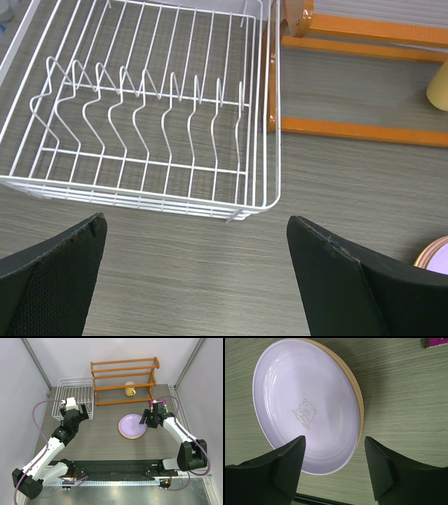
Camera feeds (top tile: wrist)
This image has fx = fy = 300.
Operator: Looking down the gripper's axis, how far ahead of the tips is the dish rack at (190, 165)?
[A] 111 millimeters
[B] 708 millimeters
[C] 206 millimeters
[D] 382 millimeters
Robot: C
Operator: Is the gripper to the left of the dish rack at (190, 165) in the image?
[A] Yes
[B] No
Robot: B
